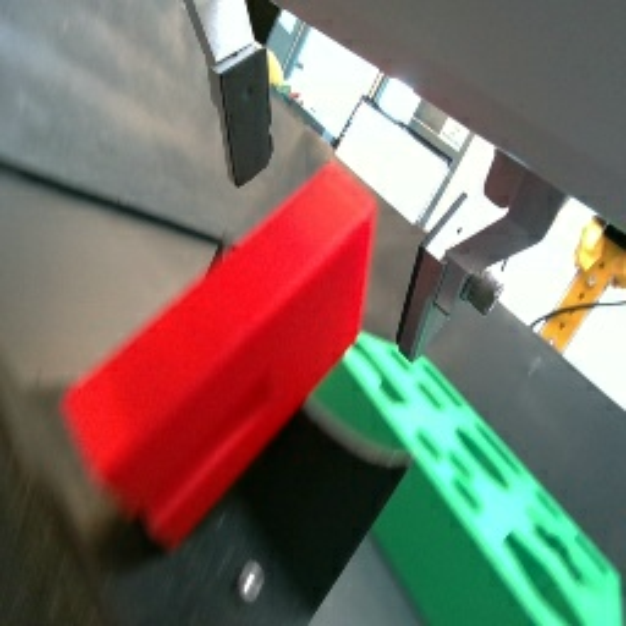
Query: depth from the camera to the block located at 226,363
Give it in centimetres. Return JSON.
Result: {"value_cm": 10.7}
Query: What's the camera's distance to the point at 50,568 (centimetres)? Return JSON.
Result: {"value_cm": 11.6}
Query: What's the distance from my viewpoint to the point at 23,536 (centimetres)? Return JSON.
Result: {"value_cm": 11.9}
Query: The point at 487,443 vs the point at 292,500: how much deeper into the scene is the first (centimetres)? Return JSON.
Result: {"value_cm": 19.4}
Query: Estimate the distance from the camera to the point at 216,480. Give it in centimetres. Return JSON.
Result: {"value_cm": 13.9}
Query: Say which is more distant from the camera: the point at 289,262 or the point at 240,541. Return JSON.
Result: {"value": "point at 240,541"}
